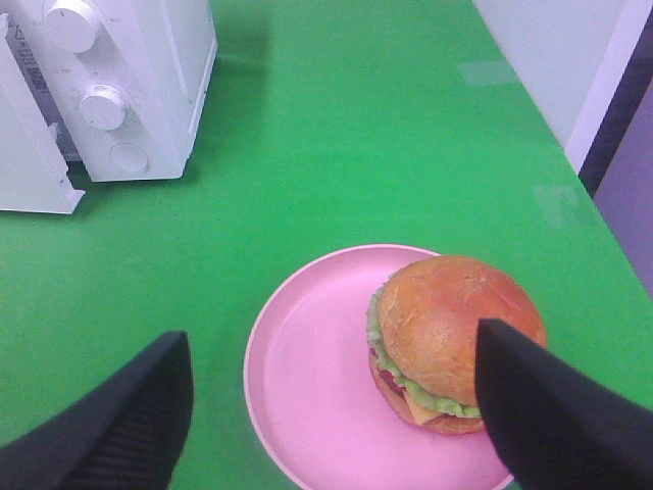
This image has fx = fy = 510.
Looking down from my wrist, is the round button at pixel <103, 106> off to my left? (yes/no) Yes
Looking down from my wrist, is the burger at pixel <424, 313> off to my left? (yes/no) No
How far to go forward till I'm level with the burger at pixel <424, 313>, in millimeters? Around 174 mm
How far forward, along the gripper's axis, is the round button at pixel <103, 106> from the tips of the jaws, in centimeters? Around 35 cm
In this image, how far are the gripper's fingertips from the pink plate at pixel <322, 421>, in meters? Around 0.27 m
